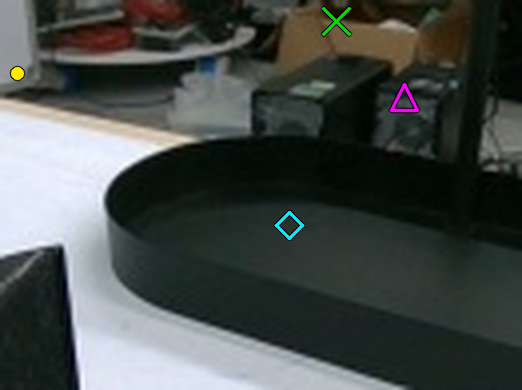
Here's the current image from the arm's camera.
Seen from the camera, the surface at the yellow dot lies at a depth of 2.74 m.
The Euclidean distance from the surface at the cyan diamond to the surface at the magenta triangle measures 1.45 m.
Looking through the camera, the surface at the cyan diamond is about 0.45 m away.
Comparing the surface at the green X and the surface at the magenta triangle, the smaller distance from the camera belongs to the surface at the magenta triangle.
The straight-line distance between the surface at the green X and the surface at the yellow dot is 0.99 m.
